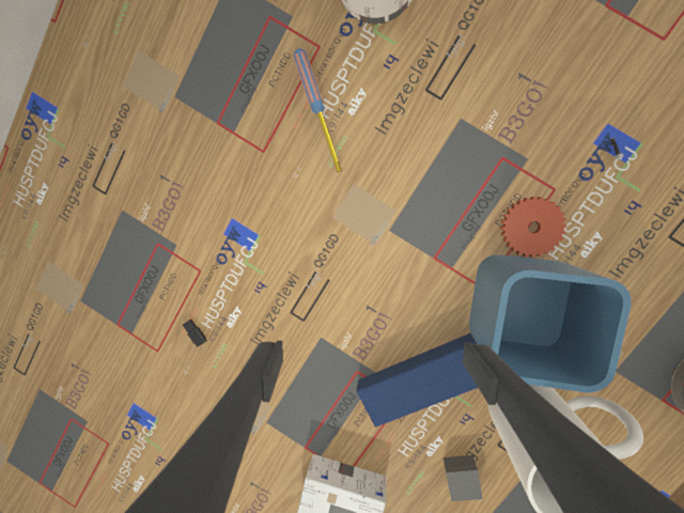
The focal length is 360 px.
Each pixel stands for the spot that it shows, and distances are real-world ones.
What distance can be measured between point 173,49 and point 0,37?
6.54 inches

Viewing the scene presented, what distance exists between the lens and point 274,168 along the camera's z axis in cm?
38.3

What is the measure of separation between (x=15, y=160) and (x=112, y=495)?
438mm

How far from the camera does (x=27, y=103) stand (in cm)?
41.0

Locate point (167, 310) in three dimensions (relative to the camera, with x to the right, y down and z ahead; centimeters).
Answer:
(-20.6, 6.4, 42.5)

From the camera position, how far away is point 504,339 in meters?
0.374

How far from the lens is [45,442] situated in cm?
47.9

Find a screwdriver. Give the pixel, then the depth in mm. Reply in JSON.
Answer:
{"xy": [314, 97], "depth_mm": 354}

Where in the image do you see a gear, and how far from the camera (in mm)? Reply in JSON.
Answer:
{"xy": [544, 231], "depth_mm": 349}

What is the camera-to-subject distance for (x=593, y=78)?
13.03 inches

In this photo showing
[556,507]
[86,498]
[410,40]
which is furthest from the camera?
[86,498]

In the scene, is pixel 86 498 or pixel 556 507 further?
pixel 86 498

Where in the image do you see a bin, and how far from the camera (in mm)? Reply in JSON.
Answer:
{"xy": [550, 321], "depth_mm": 365}

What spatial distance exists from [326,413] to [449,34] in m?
0.416

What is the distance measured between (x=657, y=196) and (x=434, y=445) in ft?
1.105

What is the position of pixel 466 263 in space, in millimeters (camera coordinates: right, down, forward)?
(128, 7, 371)

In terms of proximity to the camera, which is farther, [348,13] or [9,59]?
[9,59]

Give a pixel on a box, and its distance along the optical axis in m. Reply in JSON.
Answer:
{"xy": [341, 488], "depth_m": 0.386}

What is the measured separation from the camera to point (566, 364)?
32.6 centimetres

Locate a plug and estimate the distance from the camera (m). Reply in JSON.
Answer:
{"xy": [195, 332], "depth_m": 0.417}

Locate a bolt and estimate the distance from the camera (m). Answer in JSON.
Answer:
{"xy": [616, 149], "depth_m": 0.333}

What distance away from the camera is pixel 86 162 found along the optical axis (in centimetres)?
41.1

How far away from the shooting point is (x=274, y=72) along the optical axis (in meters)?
0.368
